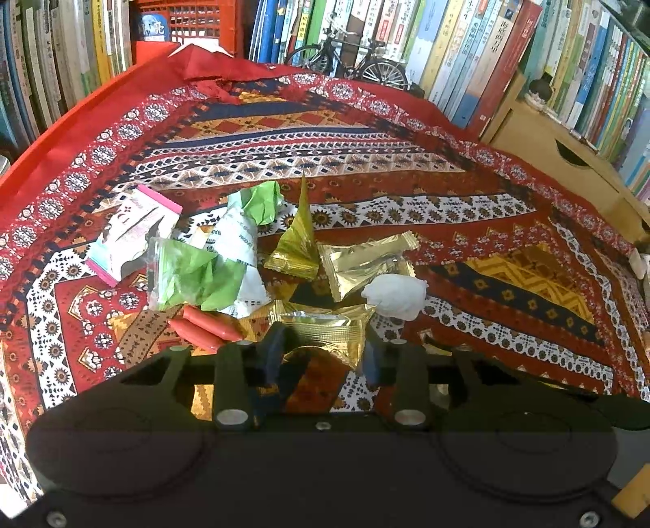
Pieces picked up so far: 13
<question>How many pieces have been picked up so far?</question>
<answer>13 pieces</answer>
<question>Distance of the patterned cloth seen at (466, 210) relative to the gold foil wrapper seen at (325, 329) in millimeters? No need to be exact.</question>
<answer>228</answer>
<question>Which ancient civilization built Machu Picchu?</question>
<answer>The Inca</answer>
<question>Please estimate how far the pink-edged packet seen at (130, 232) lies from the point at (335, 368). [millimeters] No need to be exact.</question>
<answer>173</answer>
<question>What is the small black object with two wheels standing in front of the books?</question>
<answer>A model bicycle</answer>
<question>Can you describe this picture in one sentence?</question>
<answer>A black gripper is in front of a red patterned cloth with several crumpled wrappers scattered on it, and rows of books stand behind.</answer>
